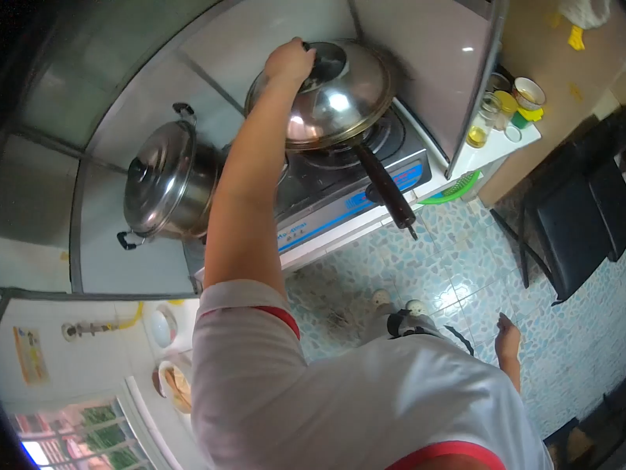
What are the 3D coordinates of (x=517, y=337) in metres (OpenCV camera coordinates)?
(0.436, 0.218, 0.346)

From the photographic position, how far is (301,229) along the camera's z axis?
1.929ft

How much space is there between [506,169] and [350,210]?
0.81 meters

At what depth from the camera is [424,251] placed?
1238mm

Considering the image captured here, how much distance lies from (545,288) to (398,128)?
4.451ft

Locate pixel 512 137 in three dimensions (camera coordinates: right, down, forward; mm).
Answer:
(556, -290, 472)

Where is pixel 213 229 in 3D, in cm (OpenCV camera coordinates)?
(-10.0, -0.6, 22.7)

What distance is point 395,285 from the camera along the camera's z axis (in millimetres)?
1287

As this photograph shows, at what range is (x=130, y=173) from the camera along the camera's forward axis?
17.37 inches

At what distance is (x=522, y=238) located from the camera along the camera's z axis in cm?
96.0

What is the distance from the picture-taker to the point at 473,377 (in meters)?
0.20

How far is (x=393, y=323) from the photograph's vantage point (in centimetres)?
45.4

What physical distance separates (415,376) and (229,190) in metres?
0.27

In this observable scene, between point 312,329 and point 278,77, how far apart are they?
1.36 m

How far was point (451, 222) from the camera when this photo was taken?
1181mm

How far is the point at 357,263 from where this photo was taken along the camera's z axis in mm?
1362
